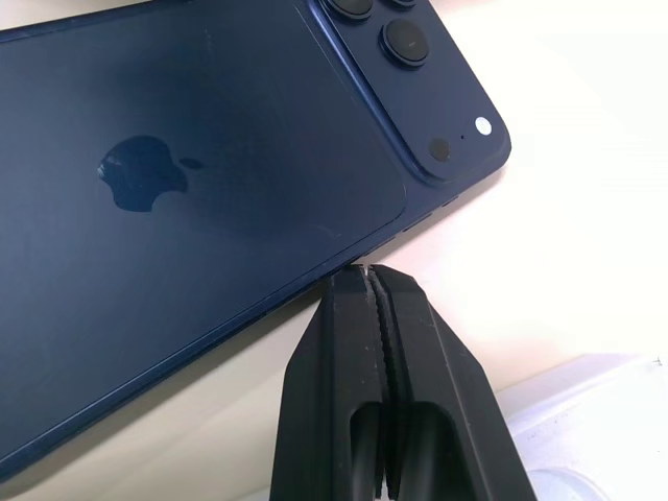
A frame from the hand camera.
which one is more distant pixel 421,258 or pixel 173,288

It's pixel 421,258.

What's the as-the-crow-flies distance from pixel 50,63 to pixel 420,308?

They're about 3.5 inches apart.

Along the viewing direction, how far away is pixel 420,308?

Maybe 2.9 inches.

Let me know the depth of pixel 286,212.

Estimated at 3.6 inches.

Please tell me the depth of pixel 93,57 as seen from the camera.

Maybe 3.4 inches.

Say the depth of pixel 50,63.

I'd say 3.3 inches.

